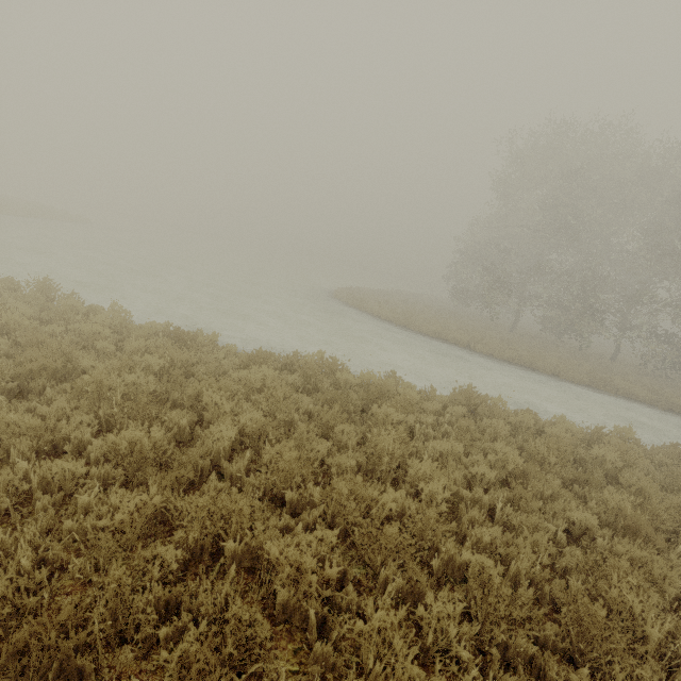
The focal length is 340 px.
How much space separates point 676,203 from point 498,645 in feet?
81.0

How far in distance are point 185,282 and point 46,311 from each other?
11.8 metres

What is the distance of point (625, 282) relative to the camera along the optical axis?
83.3 feet

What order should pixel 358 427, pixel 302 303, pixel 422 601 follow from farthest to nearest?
pixel 302 303 → pixel 358 427 → pixel 422 601

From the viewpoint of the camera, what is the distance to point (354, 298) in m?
24.5

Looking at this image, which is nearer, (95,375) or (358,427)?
(95,375)

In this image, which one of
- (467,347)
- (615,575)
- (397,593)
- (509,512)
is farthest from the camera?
(467,347)

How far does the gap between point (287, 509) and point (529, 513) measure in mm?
3692

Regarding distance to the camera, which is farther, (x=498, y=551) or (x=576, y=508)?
(x=576, y=508)

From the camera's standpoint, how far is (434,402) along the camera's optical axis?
8.03 meters

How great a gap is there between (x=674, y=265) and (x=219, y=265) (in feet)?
103

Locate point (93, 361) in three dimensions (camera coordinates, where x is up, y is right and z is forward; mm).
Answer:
(-369, -4399, 6055)

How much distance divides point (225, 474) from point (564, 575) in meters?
4.67

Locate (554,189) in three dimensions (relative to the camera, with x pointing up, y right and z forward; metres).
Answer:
(10.58, 15.06, 23.92)

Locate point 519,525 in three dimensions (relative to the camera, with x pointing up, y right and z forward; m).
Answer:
(-2.65, 2.58, 4.89)

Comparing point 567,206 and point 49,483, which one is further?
point 567,206

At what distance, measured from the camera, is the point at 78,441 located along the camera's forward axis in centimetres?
448

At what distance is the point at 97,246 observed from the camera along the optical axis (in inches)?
939

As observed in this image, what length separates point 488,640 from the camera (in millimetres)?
3346

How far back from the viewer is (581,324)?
21859 millimetres

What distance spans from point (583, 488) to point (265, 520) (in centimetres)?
617

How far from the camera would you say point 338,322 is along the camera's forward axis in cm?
1802

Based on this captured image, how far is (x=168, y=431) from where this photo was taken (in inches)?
187
